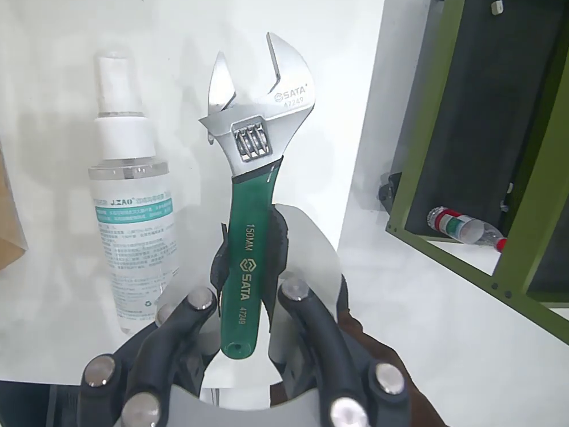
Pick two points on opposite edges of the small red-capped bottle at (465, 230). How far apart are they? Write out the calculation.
True size ≈ 6.7 cm
Opposite edges: (461, 243), (470, 216)
Size in pixels = √((470 - 461)² + (243 - 216)²) = 28 px
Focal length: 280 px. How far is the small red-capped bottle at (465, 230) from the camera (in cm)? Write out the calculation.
Distance from the camera = focal length × true size / size in pixels = 280 × 6.7 / 28 = 67.0 cm
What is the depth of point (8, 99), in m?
0.14
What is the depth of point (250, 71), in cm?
14.7
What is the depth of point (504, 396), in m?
1.23
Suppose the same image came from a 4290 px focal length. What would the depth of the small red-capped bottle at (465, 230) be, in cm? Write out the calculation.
Distance from the camera = focal length × true size / size in pixels = 4290 × 6.7 / 28 = 1026.5 cm
